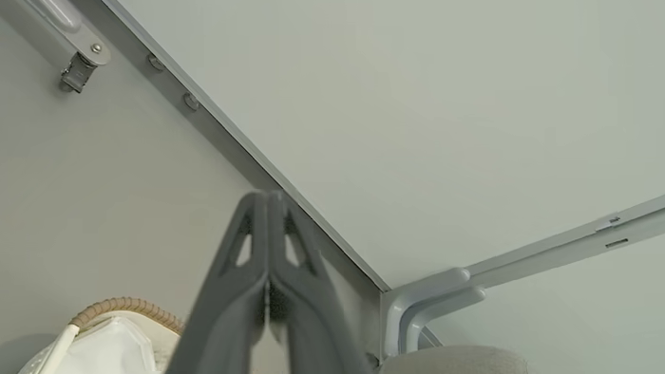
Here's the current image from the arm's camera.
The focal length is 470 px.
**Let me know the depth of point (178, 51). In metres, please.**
0.702

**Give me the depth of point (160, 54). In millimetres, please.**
708

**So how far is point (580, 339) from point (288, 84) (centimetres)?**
81.1

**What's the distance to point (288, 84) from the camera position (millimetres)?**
725

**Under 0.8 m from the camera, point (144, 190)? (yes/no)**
Yes

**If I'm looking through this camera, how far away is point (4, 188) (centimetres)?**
47.7

